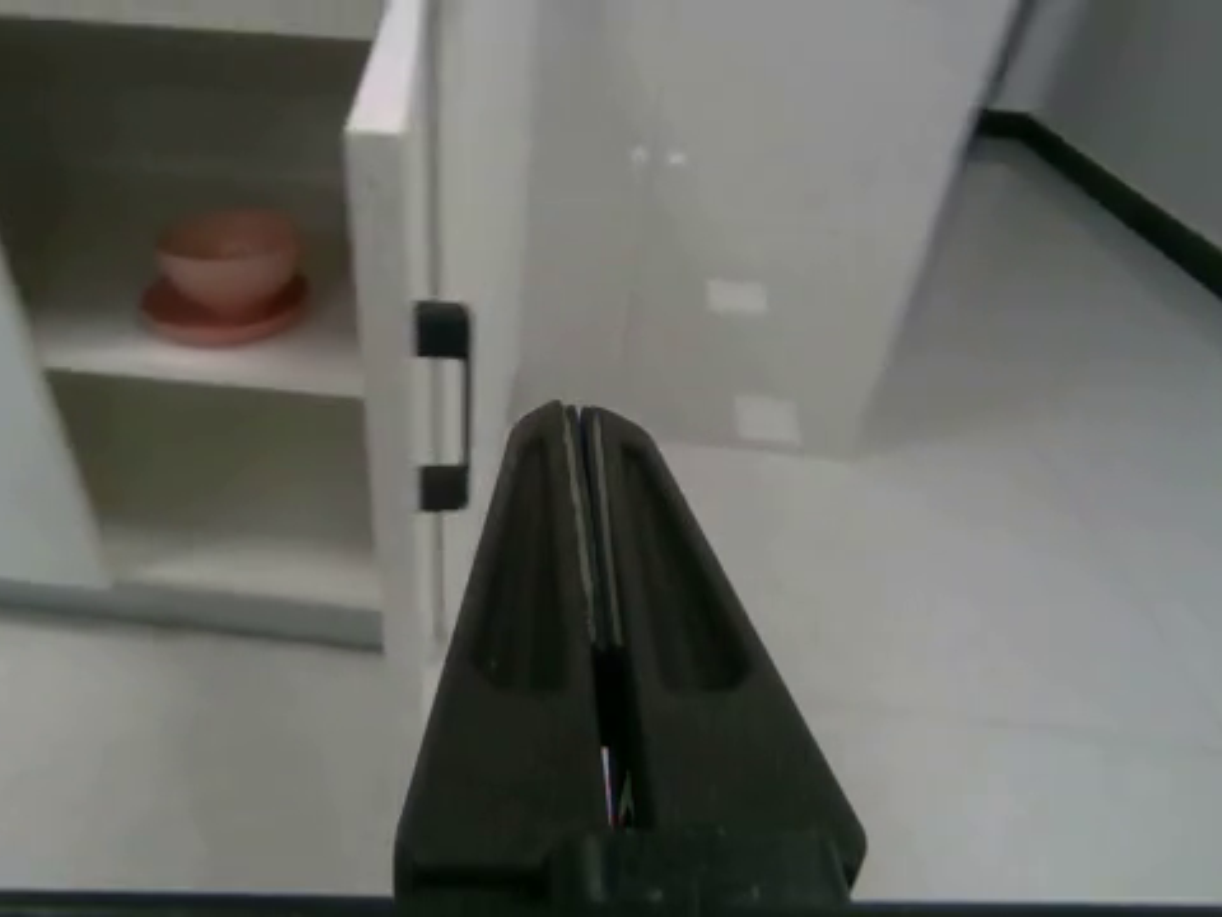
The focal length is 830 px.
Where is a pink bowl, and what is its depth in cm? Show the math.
Location: (232, 281)
Edges: (159, 263), (296, 263)
Size in the image = 296 - 159 = 137 px
Real size ≈ 12.8 cm
Depth = focal length × real size / size in the image = 830 × 12.8 / 137 = 77.5 cm
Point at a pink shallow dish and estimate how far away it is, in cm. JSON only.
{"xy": [189, 322], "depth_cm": 80.1}
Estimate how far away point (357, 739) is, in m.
0.938
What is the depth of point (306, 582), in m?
0.948
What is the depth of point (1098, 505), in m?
1.372
